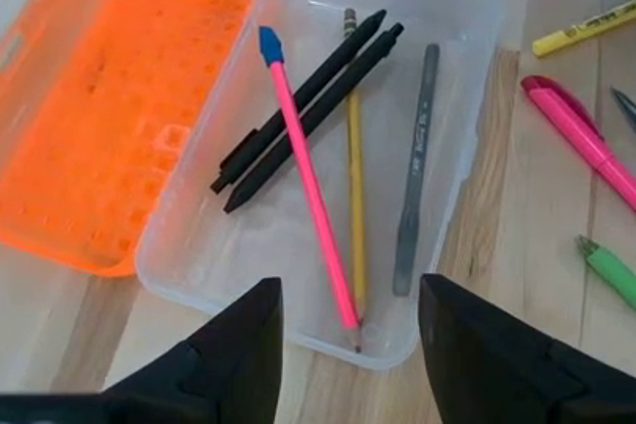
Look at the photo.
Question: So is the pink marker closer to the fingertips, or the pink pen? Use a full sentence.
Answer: The hand is nearer to either the pink marker or the pink pen, and that one is the pink pen.

